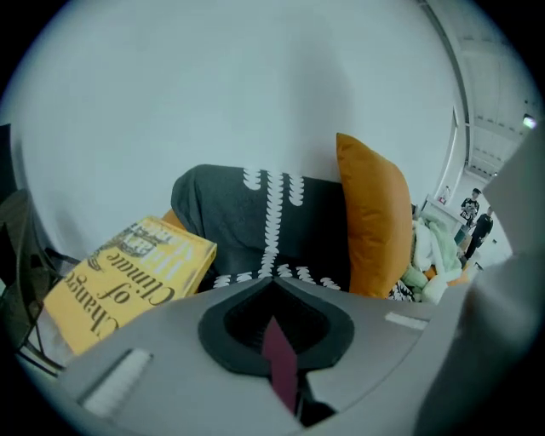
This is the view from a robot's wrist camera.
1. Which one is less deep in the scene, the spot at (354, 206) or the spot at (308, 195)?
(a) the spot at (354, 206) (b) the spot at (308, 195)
a
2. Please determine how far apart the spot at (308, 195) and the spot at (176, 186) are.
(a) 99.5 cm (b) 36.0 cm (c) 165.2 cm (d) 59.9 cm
b
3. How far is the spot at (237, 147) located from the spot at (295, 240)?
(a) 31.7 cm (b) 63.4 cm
a
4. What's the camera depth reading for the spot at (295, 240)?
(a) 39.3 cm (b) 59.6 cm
a
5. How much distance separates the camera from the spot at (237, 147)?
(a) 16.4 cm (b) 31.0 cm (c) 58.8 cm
b
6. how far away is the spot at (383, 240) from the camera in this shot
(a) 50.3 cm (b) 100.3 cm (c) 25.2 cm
c
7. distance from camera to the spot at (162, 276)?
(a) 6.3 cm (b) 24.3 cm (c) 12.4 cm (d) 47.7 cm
c
